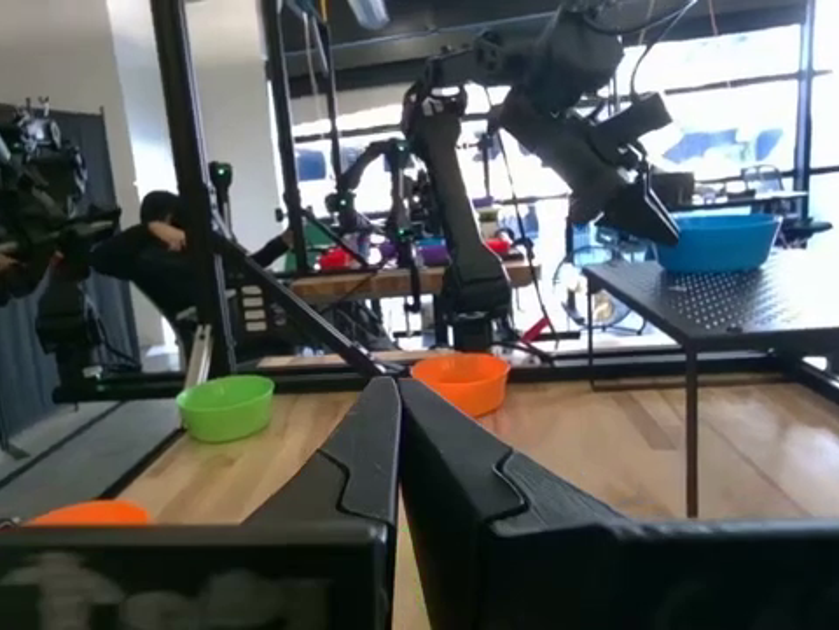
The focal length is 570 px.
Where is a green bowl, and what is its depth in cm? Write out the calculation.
Pixel: (222, 405)
Opposite edges: (181, 420), (271, 398)
Apparent size = sqrt((271 - 181)^2 + (420 - 398)^2) = 93 px
Actual size: about 10.9 cm
Distance = focal length * actual size / apparent size = 570 * 10.9 / 93 = 66.8 cm
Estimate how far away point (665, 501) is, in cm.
45.3
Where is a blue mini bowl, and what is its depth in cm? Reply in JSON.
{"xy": [728, 242], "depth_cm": 54.7}
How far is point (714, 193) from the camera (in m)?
3.77
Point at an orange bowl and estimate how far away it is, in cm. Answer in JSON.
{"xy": [479, 391], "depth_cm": 64.8}
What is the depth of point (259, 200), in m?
3.72
